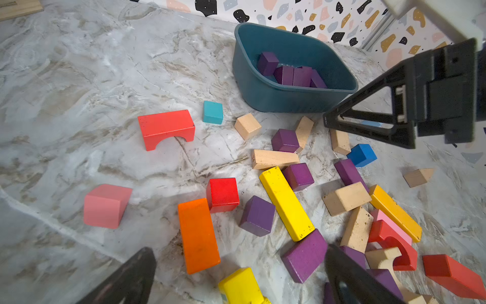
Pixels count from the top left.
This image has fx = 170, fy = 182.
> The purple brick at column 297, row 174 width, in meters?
Somewhere near 0.033 meters.
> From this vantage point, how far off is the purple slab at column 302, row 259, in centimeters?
I'd say 19.0 centimeters.
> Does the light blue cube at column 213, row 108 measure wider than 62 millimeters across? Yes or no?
no
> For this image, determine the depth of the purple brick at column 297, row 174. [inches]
8.8 inches or so.
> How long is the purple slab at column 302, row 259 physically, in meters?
It's about 0.058 meters long.
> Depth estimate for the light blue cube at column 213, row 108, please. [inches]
It's about 9.9 inches away.
